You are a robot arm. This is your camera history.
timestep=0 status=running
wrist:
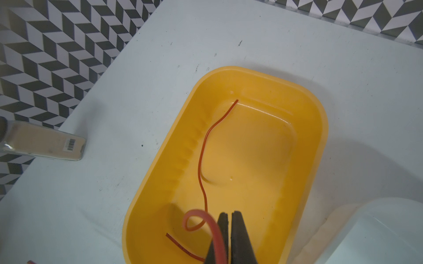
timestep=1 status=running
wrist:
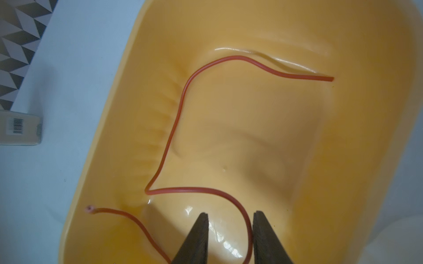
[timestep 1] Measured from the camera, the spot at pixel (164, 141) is 0.161 m away.
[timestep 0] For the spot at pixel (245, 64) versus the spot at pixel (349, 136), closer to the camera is the spot at pixel (349, 136).
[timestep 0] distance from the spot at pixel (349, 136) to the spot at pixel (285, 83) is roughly 0.120 m
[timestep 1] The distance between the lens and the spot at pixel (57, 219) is 0.196 m.
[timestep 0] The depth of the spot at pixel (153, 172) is 0.176 m.
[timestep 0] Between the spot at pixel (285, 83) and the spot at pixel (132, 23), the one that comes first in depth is the spot at pixel (285, 83).
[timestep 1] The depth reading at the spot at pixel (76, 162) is 0.199 m.
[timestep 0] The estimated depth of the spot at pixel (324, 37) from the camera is 0.264 m.
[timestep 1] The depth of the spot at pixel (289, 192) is 0.129 m.
